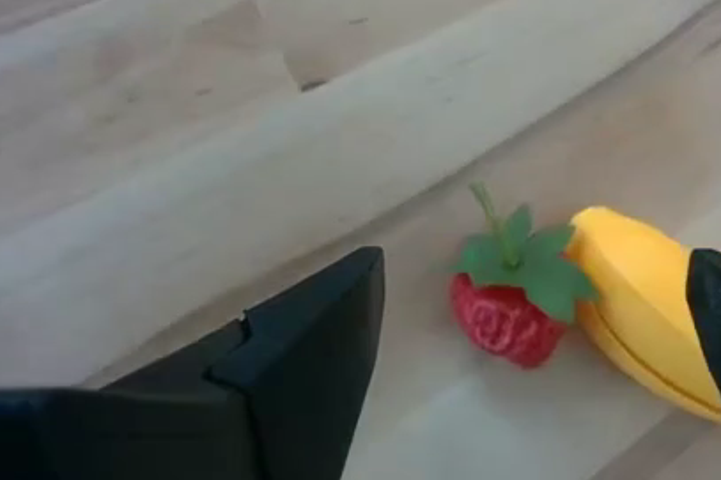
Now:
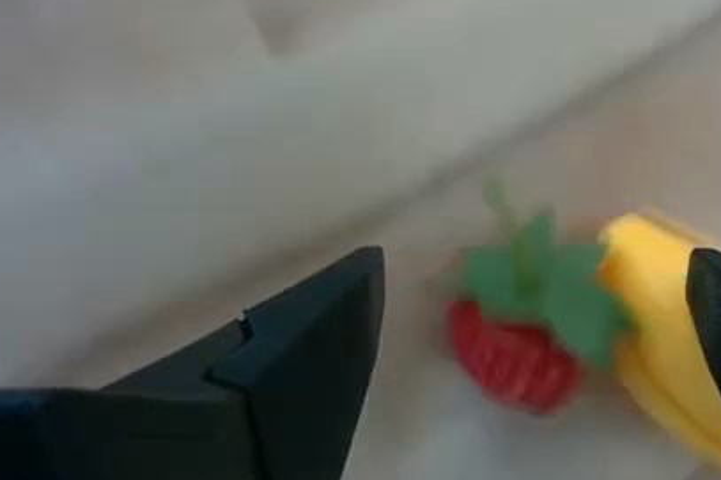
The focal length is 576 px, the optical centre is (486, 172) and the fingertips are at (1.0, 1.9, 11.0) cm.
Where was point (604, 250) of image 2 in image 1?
[573, 231]
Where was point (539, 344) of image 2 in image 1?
[523, 309]
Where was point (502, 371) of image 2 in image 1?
[494, 331]
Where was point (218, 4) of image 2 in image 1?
[258, 54]
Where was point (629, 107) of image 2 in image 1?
[597, 119]
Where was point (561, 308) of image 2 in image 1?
[537, 279]
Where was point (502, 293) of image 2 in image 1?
[490, 270]
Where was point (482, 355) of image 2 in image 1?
[477, 319]
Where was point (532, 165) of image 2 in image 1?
[517, 171]
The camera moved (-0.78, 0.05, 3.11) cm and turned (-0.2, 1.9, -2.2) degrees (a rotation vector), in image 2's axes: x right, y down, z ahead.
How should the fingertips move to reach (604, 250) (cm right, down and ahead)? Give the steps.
Match in image 1: (573, 231)
Lens distortion: small
Corrected for the turn = (573, 231) rotated by (0.2, -1.9, 2.2) degrees = (551, 232)
Shift in x = 551 − 604 = -53 px
Pixels from centre = 551 − 486 = 65 px
Depth = (focal length × move right − pixels from centre × move ahead) / shift = (576 × (-0.78) − 65 × 3.11) / (-53) = (-449.28 − 202.15) / (-53) = -651.43 / (-53) = 12.3 cm
Right of the camera = (x − centre x) × depth / focal length = (604 − 486) × 12.3 / 576 = 2.5 cm
Down from the camera = (y − centre y) × depth / focal length = (250 − 172) × 12.3 / 576 = 1.7 cm
From the fingertips = (right, down, depth) − fingertips = (2.5, 1.7, 12.3) − (1.0, 1.9, 11.0) = (1.5, -0.2, 1.3) cm
Between the fingers? maybe
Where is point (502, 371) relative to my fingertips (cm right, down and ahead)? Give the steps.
Match in image 1: (494, 331)
Lens distortion: small
Corrected for the turn = (494, 331) rotated by (0.2, -1.9, 2.2) degrees = (469, 329)
Shift in y = 329 − 371 = -42 px
Pixels from centre = 329 − 172 = 157 px
Depth = (focal length × move down − pixels from centre × move ahead) / shift = (576 × 0.05 − 157 × 3.11) / (-42) = (28.8 − 488.27) / (-42) = -459.47 / (-42) = 10.9 cm
Right of the camera = (x − centre x) × depth / focal length = (502 − 486) × 10.9 / 576 = 0.3 cm
Down from the camera = (y − centre y) × depth / focal length = (371 − 172) × 10.9 / 576 = 3.8 cm
From the fingertips = (right, down, depth) − fingertips = (0.3, 3.8, 10.9) − (1.0, 1.9, 11.0) = (-0.7, 1.9, -0.1) cm
Between the fingers? maybe
